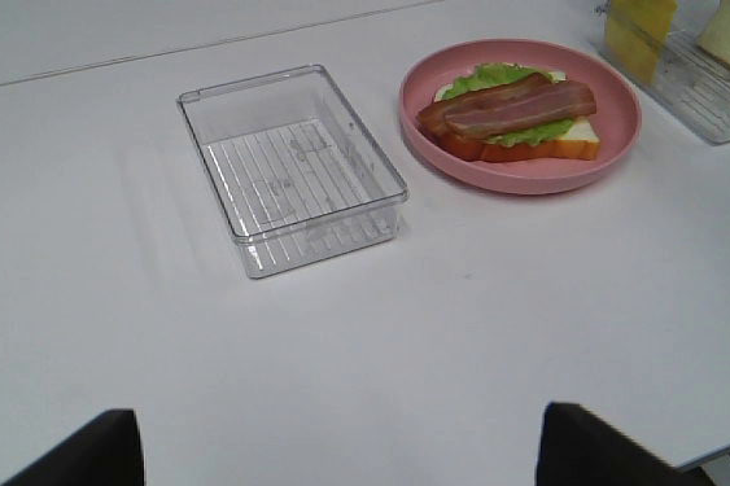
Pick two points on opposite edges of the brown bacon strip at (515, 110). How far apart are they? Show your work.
Real span ≈ 13.3 cm
Edge pixels: (448, 126), (592, 94)
Apparent span = sqrt((592 - 448)^2 + (126 - 94)^2) = 148 px
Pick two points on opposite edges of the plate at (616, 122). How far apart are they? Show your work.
Real span ≈ 20.3 cm
Edge pixels: (400, 116), (641, 116)
Apparent span = 641 - 400 = 241 px
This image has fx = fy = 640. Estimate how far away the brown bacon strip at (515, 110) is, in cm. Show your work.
Depth = focal length * real span / apparent span = 640 * 13.3 / 148 = 57.5 cm
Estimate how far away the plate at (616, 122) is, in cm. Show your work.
Depth = focal length * real span / apparent span = 640 * 20.3 / 241 = 53.9 cm
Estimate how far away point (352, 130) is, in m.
0.533
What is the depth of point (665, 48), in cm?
59.1
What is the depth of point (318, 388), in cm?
41.2
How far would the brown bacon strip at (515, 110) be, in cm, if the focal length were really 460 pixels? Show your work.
Depth = focal length * real span / apparent span = 460 * 13.3 / 148 = 41.3 cm
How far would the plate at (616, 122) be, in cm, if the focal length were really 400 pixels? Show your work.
Depth = focal length * real span / apparent span = 400 * 20.3 / 241 = 33.7 cm
